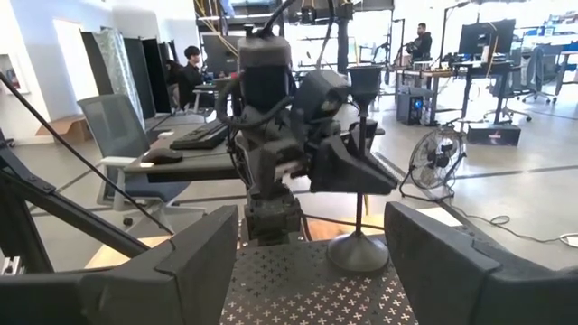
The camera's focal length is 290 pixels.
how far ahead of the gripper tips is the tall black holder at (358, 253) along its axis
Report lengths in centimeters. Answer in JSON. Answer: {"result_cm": 16.6}
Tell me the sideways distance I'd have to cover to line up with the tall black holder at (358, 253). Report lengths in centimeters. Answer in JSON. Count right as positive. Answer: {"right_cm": 6.6}
